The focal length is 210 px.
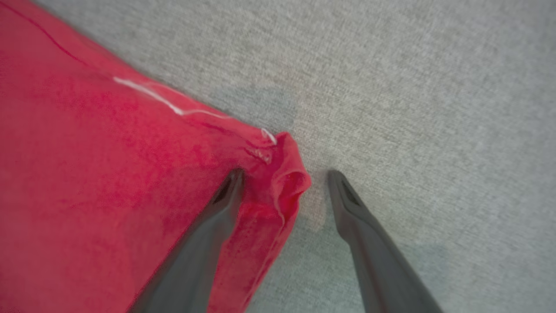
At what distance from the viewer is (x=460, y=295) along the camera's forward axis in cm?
10.8

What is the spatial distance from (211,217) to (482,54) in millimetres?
129

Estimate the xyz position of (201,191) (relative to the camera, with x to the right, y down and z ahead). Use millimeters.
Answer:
(-32, 16, 92)

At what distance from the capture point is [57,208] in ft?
0.30

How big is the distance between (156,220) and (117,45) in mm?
72

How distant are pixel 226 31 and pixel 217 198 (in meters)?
0.06

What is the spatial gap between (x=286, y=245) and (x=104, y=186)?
83 millimetres

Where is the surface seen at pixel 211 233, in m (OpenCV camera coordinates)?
(-0.021, 0.026, 0.071)

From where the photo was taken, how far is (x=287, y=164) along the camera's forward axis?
0.284ft

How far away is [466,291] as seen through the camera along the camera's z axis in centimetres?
10.7

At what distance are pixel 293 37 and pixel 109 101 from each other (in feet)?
0.25

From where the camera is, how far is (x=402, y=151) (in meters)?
0.09

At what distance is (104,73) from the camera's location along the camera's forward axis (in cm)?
7.9

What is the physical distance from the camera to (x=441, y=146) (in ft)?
0.30

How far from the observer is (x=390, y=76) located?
8.5 cm

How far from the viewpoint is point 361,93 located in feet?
0.28

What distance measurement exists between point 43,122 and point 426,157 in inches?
6.35

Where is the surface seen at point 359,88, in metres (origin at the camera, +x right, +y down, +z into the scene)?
(0.034, -0.027, 0.085)

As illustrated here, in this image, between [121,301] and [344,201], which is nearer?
[344,201]
